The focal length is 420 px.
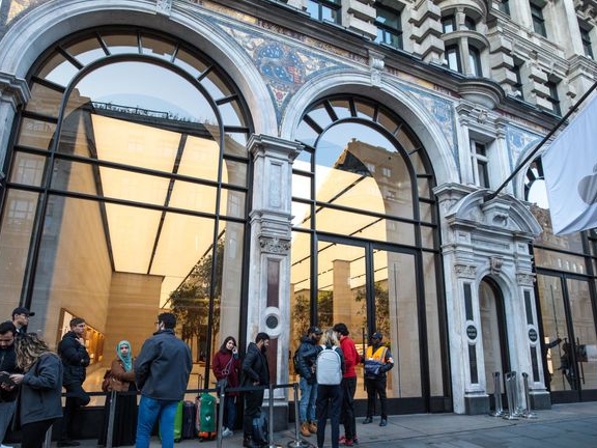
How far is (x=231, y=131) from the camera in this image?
10.3 meters

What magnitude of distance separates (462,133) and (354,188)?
4.26 m

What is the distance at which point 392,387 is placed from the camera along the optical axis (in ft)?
34.8

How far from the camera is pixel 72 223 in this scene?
26.9ft

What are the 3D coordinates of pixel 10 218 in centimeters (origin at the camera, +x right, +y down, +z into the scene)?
(-543, -11, 766)

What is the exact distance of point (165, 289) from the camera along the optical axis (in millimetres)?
8582

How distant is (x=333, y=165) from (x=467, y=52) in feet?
23.9

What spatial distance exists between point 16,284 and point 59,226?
131cm

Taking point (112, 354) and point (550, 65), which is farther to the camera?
point (550, 65)

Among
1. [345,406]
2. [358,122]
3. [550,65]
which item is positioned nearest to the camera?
[345,406]

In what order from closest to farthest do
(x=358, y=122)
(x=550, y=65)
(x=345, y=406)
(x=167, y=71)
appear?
(x=345, y=406) → (x=167, y=71) → (x=358, y=122) → (x=550, y=65)

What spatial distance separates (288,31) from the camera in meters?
11.0

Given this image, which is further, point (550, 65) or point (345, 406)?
point (550, 65)

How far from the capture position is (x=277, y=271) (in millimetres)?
9207

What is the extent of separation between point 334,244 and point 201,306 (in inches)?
149

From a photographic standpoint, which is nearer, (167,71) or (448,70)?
(167,71)

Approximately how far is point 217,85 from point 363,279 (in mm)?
6201

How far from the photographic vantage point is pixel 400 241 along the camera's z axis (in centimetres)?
1205

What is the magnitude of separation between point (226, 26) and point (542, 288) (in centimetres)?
1262

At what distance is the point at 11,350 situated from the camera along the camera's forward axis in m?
4.23

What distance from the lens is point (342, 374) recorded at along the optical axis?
6.79m

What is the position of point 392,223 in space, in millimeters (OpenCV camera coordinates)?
(2654, -16, 12110)

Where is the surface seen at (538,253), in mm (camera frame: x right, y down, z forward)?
(8055, 994, 14573)
